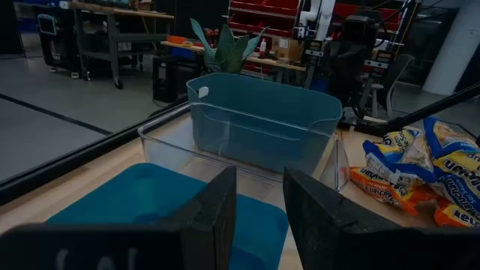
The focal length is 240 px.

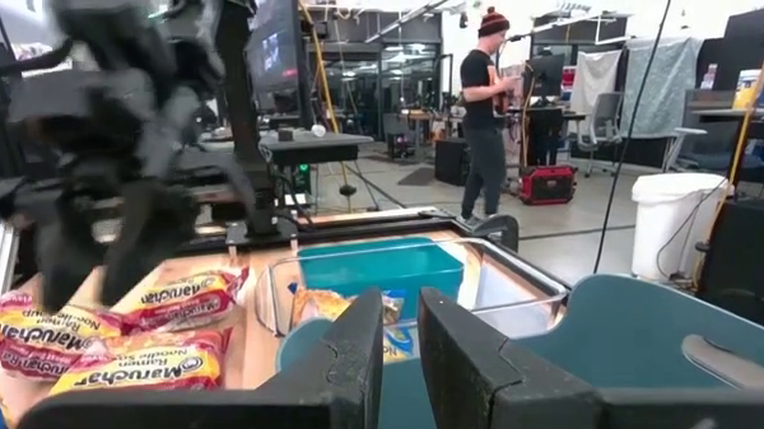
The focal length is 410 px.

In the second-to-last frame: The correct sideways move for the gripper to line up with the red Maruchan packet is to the right.
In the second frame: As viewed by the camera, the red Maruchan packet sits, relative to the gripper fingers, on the left.
